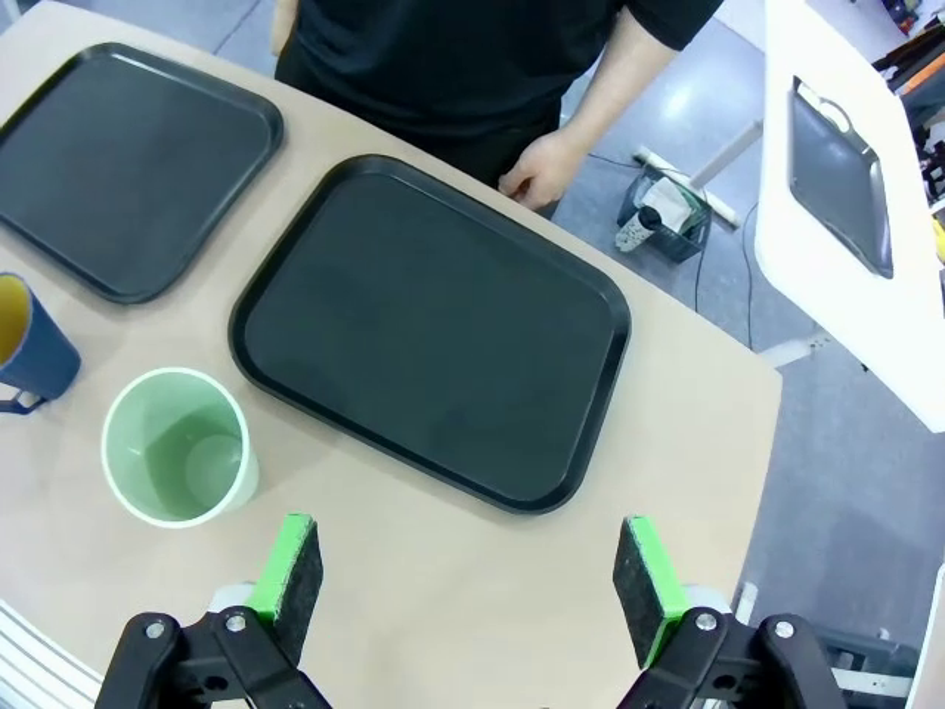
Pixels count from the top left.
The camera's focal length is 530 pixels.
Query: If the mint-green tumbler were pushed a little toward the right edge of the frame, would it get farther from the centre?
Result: No.
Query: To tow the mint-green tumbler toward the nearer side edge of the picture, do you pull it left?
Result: Yes.
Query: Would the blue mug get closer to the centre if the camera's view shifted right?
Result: No.
